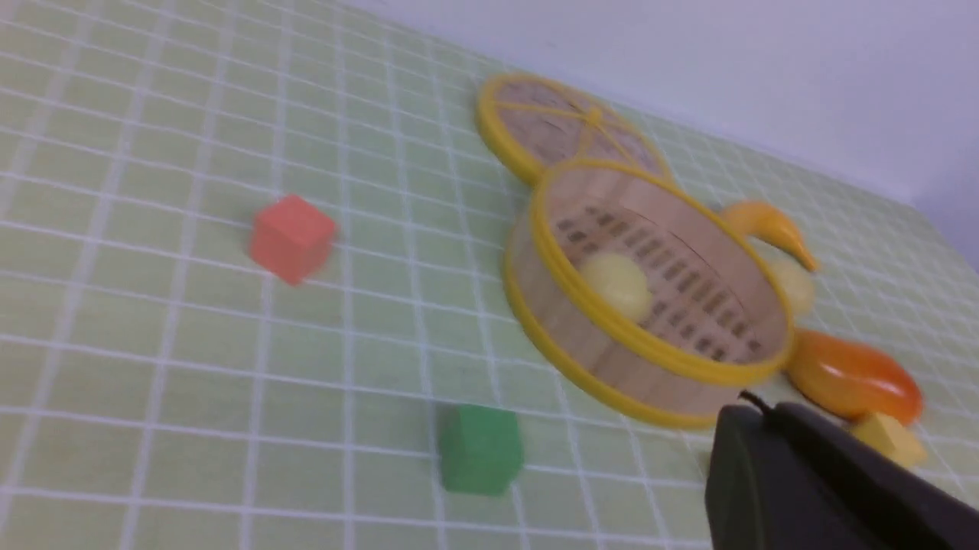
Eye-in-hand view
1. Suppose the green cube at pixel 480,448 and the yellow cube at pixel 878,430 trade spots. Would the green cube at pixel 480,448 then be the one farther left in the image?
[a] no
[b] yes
a
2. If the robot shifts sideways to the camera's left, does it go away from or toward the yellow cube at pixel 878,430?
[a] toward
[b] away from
b
